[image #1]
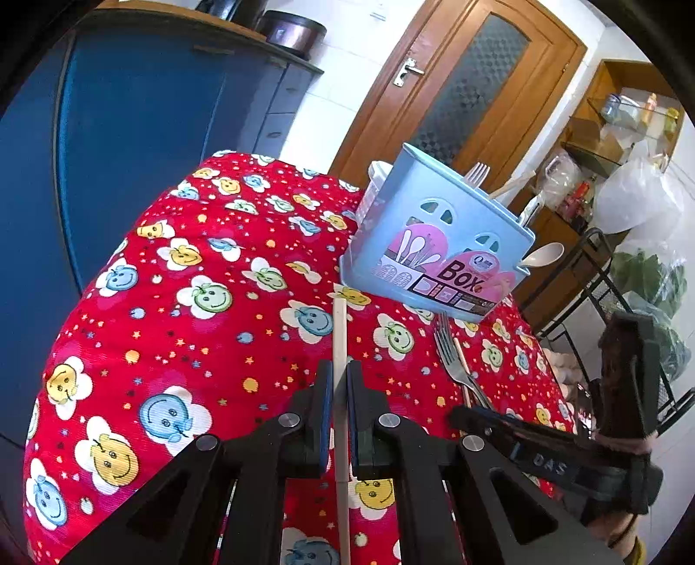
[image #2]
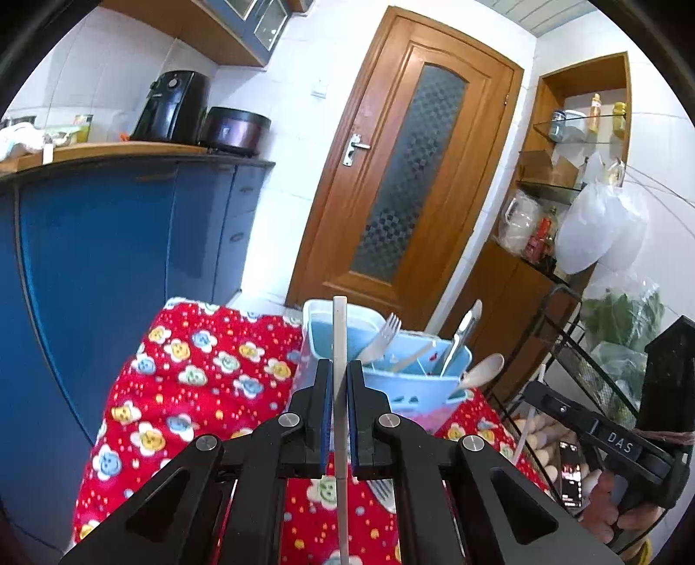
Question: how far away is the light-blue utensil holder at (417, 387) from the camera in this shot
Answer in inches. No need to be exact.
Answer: 9 inches

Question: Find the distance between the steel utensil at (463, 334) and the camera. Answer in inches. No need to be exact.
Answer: 12 inches

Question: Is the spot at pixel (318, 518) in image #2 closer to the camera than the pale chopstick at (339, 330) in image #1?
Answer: no

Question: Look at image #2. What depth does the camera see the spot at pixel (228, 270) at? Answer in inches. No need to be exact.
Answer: 49 inches

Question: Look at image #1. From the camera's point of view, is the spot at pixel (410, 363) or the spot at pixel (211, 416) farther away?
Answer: the spot at pixel (410, 363)

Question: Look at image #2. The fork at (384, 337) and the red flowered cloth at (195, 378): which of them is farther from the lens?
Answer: the red flowered cloth

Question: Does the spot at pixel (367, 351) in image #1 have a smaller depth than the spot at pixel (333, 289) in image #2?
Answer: yes

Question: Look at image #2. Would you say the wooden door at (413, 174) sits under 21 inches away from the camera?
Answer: no

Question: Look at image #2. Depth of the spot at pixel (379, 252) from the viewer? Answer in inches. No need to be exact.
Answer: 57 inches

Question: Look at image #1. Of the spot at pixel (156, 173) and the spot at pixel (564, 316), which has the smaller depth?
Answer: the spot at pixel (156, 173)

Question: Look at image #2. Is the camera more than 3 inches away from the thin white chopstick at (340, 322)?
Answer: yes

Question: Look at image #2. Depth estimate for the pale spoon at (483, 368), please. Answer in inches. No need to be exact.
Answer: 11 inches

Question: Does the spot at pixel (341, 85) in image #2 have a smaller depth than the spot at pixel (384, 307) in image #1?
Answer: no

